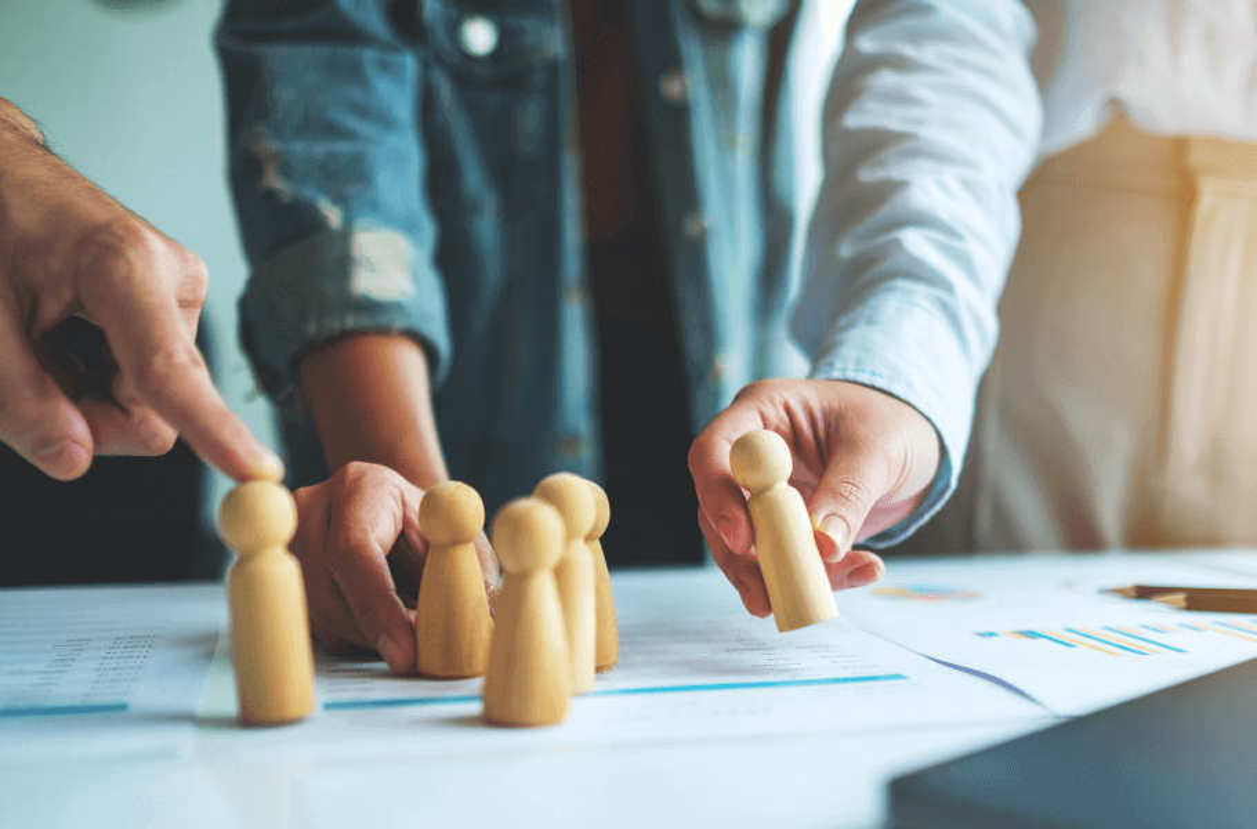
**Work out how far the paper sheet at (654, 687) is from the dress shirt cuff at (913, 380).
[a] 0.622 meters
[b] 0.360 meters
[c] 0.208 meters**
c

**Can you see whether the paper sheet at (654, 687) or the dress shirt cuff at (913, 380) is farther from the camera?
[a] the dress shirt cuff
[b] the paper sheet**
a

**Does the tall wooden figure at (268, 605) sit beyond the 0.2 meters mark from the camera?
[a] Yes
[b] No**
a

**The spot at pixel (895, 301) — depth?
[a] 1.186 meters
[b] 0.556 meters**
b

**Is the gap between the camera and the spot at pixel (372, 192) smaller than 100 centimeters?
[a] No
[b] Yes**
b

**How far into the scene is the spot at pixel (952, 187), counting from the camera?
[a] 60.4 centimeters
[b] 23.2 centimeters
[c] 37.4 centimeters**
a

